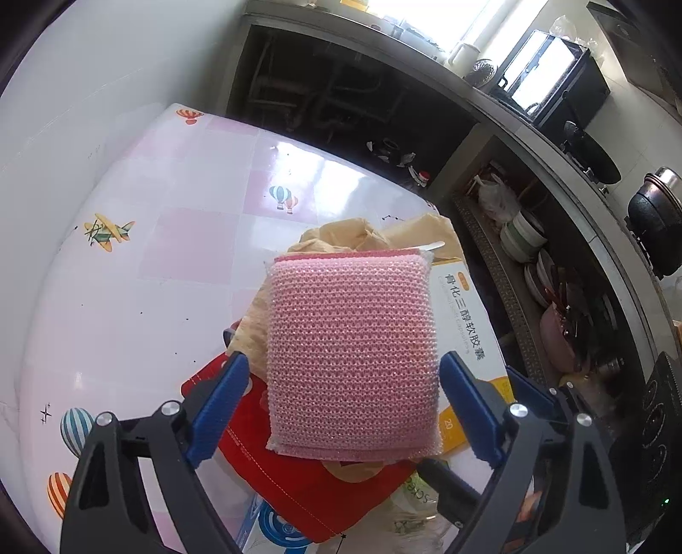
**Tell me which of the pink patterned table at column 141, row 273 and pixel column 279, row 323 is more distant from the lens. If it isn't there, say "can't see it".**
The pink patterned table at column 141, row 273 is more distant.

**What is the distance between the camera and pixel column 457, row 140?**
93.6 cm.

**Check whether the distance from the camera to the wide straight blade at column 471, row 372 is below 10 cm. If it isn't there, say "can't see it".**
can't see it

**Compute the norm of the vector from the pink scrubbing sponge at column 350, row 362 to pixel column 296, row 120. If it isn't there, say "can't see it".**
approx 142.9 cm

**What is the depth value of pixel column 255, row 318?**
14.9 cm or so.

